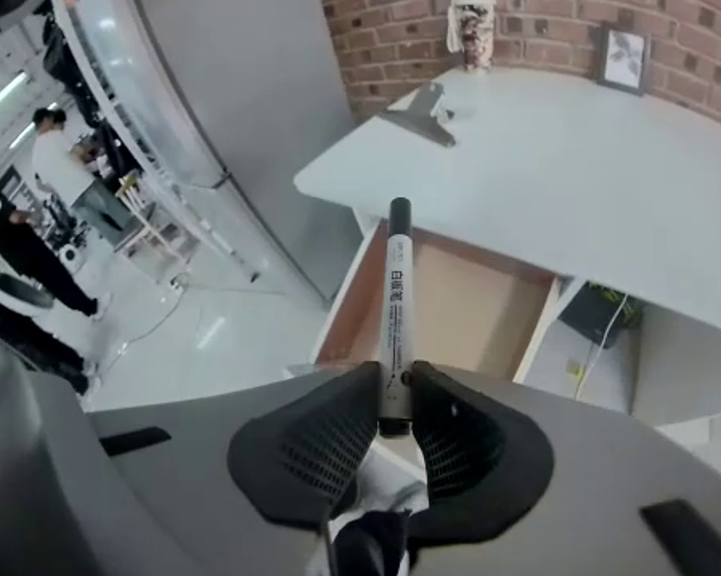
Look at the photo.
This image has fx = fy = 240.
[request] Which is closer to the camera if you compare the open wooden drawer at (456,305) and the point at (301,339)?
[reply] The open wooden drawer at (456,305) is closest.
[request] Please tell me whether the point at (268,279) or the white marker at (395,294) is farther from the camera.
[reply] The point at (268,279) is more distant.
[request] Determine whether the point at (593,77) is located at a distance greater than 20 cm from the camera. True or false?
[reply] True
[request] I'd like the distance from the camera to the point at (362,84). Report lengths in cm.
[reply] About 66.2 cm.
